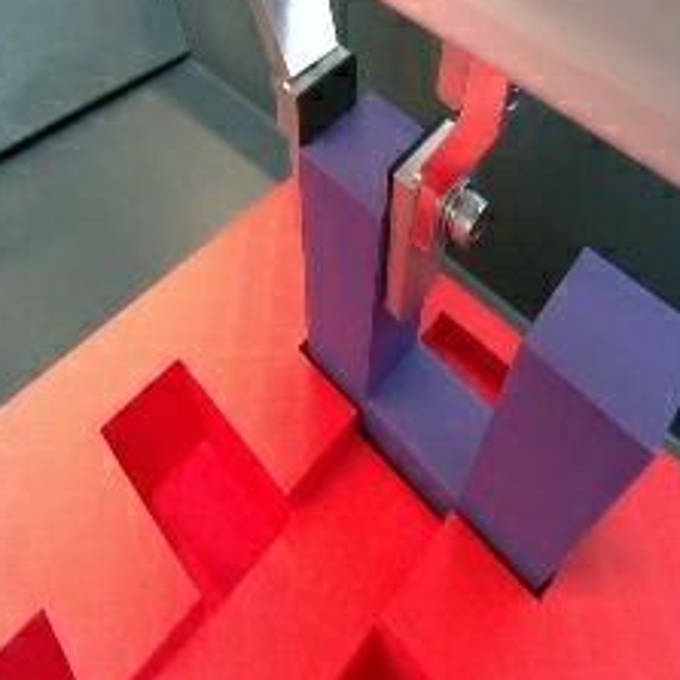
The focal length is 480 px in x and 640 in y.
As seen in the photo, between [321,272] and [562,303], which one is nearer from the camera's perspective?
[562,303]

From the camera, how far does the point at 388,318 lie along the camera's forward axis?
6.07 inches

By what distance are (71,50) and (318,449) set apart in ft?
1.102

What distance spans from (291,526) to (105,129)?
0.981 feet

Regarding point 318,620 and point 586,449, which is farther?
point 318,620

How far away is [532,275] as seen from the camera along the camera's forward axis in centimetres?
25.3

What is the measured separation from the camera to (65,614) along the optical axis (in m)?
0.136

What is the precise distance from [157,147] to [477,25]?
0.315m

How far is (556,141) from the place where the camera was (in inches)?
9.01

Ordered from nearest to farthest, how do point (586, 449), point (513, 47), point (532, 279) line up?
point (513, 47) < point (586, 449) < point (532, 279)

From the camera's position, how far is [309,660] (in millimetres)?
140

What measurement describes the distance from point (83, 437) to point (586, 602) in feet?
0.549

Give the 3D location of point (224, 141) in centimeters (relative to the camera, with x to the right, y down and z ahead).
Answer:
(-8.4, -10.8, 34.4)

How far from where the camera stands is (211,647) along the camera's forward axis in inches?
5.51

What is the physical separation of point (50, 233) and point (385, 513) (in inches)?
10.13

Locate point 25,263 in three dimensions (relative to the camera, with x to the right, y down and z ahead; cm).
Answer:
(-18.9, -3.4, 28.3)

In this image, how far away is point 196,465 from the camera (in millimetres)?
209

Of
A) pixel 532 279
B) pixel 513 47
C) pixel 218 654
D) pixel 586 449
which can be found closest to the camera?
pixel 513 47

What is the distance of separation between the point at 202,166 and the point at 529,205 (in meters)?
0.214

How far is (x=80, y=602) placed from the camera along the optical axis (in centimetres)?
13.8

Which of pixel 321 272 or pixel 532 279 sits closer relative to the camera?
pixel 321 272

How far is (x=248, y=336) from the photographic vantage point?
187 millimetres

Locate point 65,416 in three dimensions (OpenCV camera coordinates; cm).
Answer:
(-9.8, 2.1, 16.9)
